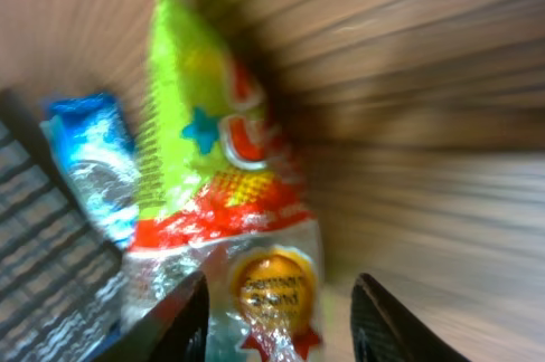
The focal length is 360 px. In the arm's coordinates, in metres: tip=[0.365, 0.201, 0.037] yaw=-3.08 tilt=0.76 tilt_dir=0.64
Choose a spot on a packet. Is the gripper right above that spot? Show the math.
Packet: at (221, 205)
Spot straight below the gripper: (293, 273)
Offset right in the image ≈ -0.026 m
Offset up in the image ≈ 0.011 m
Image right, in the arm's axes = (cos(yaw), sin(yaw)) = (cos(-3.08), sin(-3.08)) = (-0.998, -0.062)
Image up, in the arm's axes = (-sin(yaw), cos(yaw)) = (0.062, -0.998)
Move = offset right * image right + offset up * image up = -0.026 * (-0.998, -0.062) + 0.011 * (0.062, -0.998) = (0.027, -0.009) m
Target = tip + move = (0.365, 0.201) + (0.027, -0.009) = (0.392, 0.192) m
Distance to move = sqrt(0.027^2 + (-0.009)^2) = 0.028 m
Lined up (within 0.02 m)? 0.028 >= 0.02, so no
